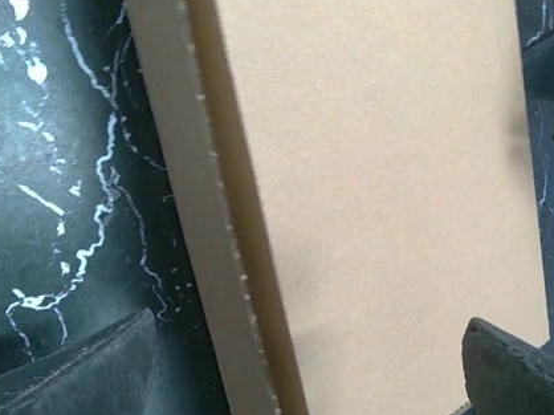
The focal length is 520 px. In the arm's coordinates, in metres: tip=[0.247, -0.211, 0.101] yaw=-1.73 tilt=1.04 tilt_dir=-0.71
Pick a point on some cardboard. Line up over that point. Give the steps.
Cardboard: at (335, 93)
Spot straight below the gripper: (166, 300)
Error right in the picture ~ 0.034 m
Error up in the picture ~ 0.078 m
Picture right, in the arm's axes = (cos(yaw), sin(yaw)) = (cos(-1.73), sin(-1.73)) = (-0.159, -0.987)
Picture up, in the arm's axes = (-sin(yaw), cos(yaw)) = (0.987, -0.159)
Move = error right * picture right + error up * picture up = 0.034 * (-0.159, -0.987) + 0.078 * (0.987, -0.159) = (0.072, -0.046) m
Goal = tip + move = (0.247, -0.211) + (0.072, -0.046) = (0.319, -0.257) m
Distance to move = sqrt(0.072**2 + (-0.046)**2) = 0.085 m
Lined up before moving (within 0.02 m)? 0.085 >= 0.02, so no
